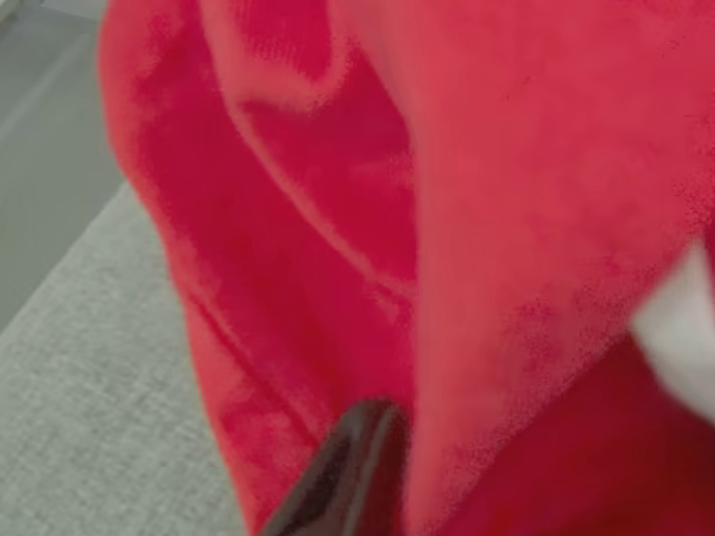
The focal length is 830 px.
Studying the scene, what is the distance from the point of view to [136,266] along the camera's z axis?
0.166 m

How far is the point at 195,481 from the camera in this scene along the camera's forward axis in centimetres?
12.9

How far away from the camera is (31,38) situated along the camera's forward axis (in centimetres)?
83.6

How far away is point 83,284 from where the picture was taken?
0.560 ft

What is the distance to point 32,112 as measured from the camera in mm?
808
